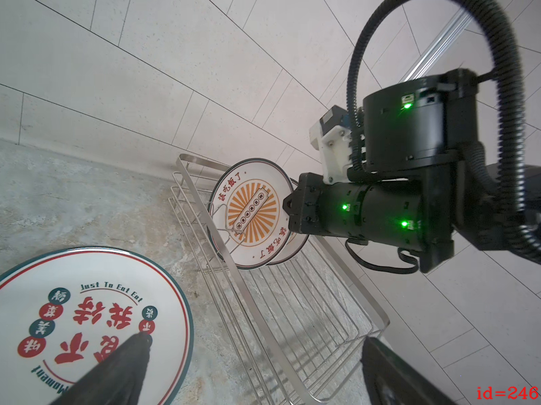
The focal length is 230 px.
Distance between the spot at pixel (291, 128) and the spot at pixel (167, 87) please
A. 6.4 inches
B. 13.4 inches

B

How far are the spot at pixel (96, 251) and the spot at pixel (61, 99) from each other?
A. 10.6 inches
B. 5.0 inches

A

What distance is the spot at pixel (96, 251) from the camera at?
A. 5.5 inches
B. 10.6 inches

B

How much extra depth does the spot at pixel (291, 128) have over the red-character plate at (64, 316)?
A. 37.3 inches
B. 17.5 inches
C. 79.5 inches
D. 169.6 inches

B

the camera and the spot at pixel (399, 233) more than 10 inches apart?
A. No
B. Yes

A

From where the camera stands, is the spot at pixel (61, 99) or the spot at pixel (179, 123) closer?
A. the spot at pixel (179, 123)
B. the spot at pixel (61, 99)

B

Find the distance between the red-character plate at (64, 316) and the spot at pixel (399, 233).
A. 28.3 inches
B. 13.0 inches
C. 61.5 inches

B

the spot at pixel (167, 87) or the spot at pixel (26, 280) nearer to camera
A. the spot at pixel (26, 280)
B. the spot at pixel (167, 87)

A

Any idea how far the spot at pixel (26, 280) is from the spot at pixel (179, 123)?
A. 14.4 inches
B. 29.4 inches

A

